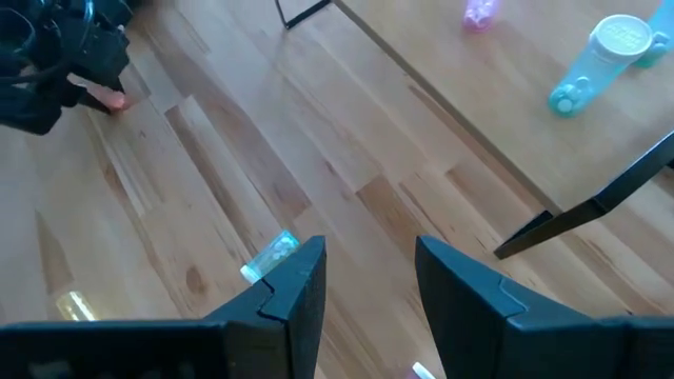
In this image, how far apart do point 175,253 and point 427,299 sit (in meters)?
0.361

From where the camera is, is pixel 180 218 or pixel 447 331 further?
pixel 180 218

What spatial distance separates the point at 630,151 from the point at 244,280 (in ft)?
1.136

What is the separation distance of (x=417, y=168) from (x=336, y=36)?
8.70 inches

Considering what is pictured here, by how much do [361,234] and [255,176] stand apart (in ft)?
0.472

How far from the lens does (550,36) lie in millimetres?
253

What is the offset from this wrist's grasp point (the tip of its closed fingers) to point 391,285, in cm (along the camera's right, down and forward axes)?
(3.7, 7.8, 23.8)

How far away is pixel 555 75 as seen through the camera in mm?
242

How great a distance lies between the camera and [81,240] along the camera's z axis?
0.401 meters

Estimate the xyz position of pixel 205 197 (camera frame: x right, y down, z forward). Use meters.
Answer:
(-0.163, 0.008, 0.403)

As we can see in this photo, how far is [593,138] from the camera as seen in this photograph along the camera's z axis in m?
0.221

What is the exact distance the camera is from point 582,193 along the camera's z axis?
0.687ft

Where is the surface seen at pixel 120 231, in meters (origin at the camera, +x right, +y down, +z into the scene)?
(-0.264, 0.048, 0.400)

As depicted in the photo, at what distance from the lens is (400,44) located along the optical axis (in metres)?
0.264

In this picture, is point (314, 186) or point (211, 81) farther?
point (211, 81)

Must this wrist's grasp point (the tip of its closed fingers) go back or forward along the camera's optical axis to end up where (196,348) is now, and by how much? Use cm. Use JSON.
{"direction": "back", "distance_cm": 7.4}

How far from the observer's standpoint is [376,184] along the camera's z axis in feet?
1.265

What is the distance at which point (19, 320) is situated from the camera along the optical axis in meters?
0.376

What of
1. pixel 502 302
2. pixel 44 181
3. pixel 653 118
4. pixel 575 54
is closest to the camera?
pixel 502 302

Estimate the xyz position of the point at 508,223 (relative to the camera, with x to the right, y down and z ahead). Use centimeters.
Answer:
(17.1, 3.5, 35.6)

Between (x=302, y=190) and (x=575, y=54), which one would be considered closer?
(x=575, y=54)

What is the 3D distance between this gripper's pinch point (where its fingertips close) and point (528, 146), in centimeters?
16.6

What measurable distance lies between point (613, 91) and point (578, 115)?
0.104 feet

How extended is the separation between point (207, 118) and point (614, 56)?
41.3 cm

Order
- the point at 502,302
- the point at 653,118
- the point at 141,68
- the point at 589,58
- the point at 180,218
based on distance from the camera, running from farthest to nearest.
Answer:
1. the point at 141,68
2. the point at 180,218
3. the point at 653,118
4. the point at 589,58
5. the point at 502,302

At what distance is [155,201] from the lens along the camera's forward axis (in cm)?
40.8

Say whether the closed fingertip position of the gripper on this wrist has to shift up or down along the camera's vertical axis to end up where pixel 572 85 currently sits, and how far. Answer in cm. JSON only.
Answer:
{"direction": "up", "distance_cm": 8.4}
